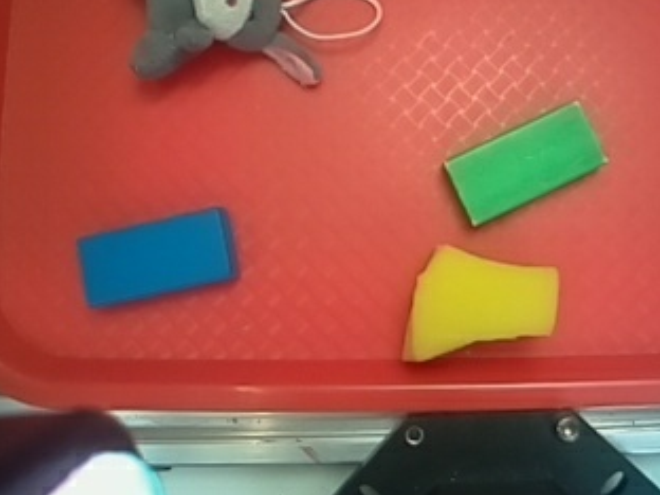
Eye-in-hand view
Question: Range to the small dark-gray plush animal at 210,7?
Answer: 26.4 centimetres

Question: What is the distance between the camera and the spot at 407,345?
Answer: 26.9 centimetres

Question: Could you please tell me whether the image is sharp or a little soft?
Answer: The image is a little soft, with low resolution and slightly blurred fine detail.

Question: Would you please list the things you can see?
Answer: I can see a grey plush animal, a blue block, a green block, a yellow piece, a red tray and some dark gripper parts.

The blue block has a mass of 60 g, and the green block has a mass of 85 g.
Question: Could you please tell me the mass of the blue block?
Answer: The blue block has a mass of 60 g.

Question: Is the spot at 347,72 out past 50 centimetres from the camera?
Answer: no

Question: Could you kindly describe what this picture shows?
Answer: The picture looks down on a red tray holding a blue block, a green block, an irregular yellow piece and part of a grey plush animal, with dark mechanical parts at the bottom edge.

